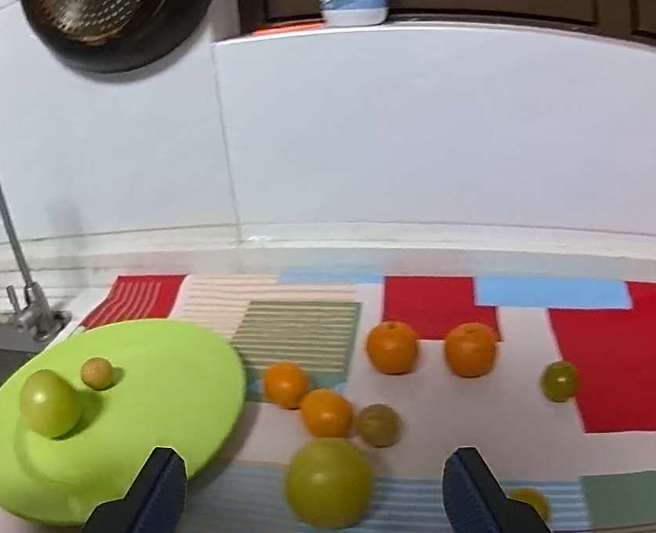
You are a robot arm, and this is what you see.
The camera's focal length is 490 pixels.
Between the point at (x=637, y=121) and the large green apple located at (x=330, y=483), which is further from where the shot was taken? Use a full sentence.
Of the large green apple located at (x=330, y=483) and the point at (x=637, y=121), the more remote from the camera is the point at (x=637, y=121).
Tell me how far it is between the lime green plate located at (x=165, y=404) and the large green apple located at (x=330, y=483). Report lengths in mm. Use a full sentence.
A straight line from the lime green plate located at (x=165, y=404) to the large green apple located at (x=330, y=483) would be 164 mm long.
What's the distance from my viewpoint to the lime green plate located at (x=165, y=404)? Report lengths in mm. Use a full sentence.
From where the picture was taken, the lime green plate located at (x=165, y=404) is about 334 mm away.
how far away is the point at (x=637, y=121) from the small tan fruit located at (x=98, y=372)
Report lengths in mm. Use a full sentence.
In the real scene, the small tan fruit located at (x=98, y=372) and the point at (x=637, y=121) are separated by 521 mm, point to point.
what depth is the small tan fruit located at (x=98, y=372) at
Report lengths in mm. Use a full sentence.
Looking through the camera, the small tan fruit located at (x=98, y=372) is about 345 mm away.
